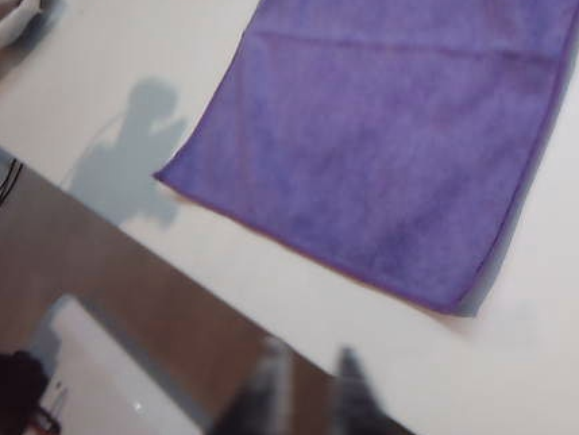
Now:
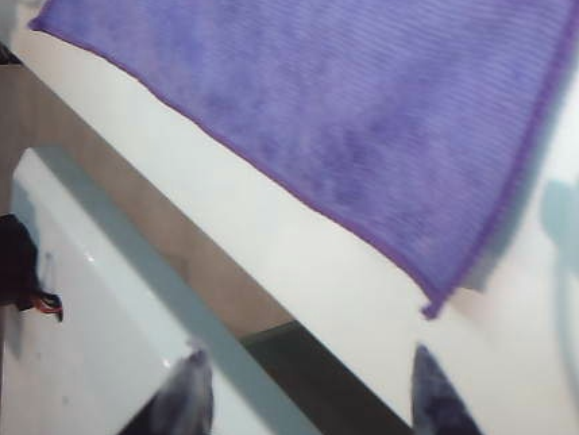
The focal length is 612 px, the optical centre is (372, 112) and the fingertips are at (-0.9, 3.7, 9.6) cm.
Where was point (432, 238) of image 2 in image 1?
[446, 283]
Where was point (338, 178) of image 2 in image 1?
[386, 256]
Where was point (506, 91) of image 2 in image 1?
[496, 194]
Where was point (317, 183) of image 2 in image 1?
[371, 260]
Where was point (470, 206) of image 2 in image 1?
[472, 260]
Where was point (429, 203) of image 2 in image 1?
[446, 263]
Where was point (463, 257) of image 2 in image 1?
[465, 289]
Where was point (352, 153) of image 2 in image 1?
[399, 238]
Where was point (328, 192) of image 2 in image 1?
[378, 266]
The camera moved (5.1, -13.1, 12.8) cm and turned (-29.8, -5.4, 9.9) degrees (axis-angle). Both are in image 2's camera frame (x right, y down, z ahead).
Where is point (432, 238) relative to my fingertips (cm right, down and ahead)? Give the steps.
Same point in image 1: (446, 283)
Lens distortion: small
Without the rotation = (446, 283) rotated by (29.8, 5.4, -9.9) degrees = (507, -62)
Disparity in y = -62 − 238 = -300 px
Pixels from centre = -62 − 112 = -174 px
Depth = (focal length × move down − pixels from centre × move ahead) ÷ disparity = (612 × (-13.1) − (-174) × 12.8) ÷ (-300) = (-8017.2 − (-2227.2)) ÷ (-300) = -5790 ÷ (-300) = 19.3 cm
Right of the camera = (x − centre x) × depth ÷ focal length = (432 − 372) × 19.3 ÷ 612 = 1.9 cm
Down from the camera = (y − centre y) × depth ÷ focal length = (238 − 112) × 19.3 ÷ 612 = 4.0 cm
Offset = (right, down, depth) − fingertips = (1.9, 4.0, 19.3) − (-0.9, 3.7, 9.6) = (2.8, 0.3, 9.7) cm
Between the fingers? no
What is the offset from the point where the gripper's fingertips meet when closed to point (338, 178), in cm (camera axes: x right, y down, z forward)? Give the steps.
Same point in image 1: (386, 256)
Lens distortion: small
Without the rotation = (386, 256) rotated by (29.8, 5.4, -9.9) degrees = (443, -79)
Disparity in y = -79 − 178 = -257 px
Pixels from centre = -79 − 112 = -191 px
Depth = (focal length × move down − pixels from centre × move ahead) ÷ disparity = (612 × (-13.1) − (-191) × 12.8) ÷ (-257) = (-8017.2 − (-2444.8)) ÷ (-257) = -5572.4 ÷ (-257) = 21.7 cm
Right of the camera = (x − centre x) × depth ÷ focal length = (338 − 372) × 21.7 ÷ 612 = -1.2 cm
Down from the camera = (y − centre y) × depth ÷ focal length = (178 − 112) × 21.7 ÷ 612 = 2.3 cm
Offset = (right, down, depth) − fingertips = (-1.2, 2.3, 21.7) − (-0.9, 3.7, 9.6) = (-0.3, -1.4, 12.1) cm
Between the fingers? no
